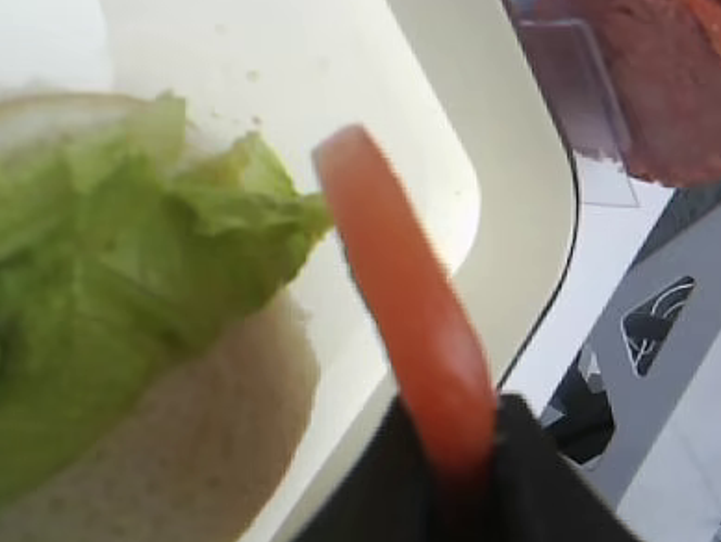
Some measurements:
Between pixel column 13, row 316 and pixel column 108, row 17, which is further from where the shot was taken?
Pixel column 108, row 17, by depth.
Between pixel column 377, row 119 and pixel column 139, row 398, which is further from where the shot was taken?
Pixel column 377, row 119, by depth.
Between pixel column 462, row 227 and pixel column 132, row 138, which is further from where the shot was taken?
Pixel column 462, row 227, by depth.
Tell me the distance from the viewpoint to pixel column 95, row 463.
That's 153 millimetres.
